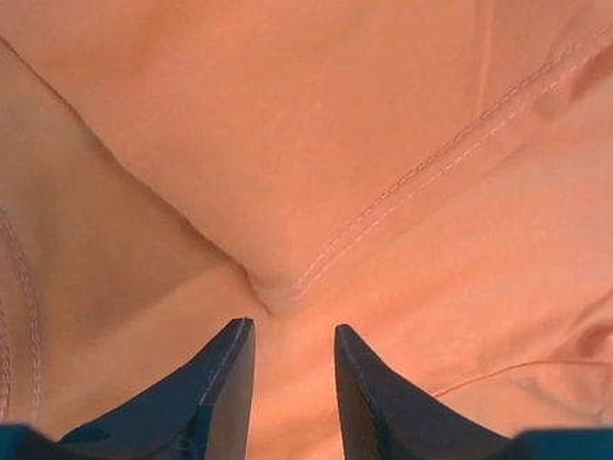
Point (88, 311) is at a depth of 16.6 centimetres.
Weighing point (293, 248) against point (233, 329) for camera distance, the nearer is point (233, 329).
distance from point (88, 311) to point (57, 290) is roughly 1.1 centimetres
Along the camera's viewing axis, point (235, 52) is 15.4 centimetres out.
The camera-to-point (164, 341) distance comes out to 18.1 centimetres.
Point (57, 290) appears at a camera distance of 16.0 centimetres.
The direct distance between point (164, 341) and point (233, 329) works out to 5.7 centimetres.
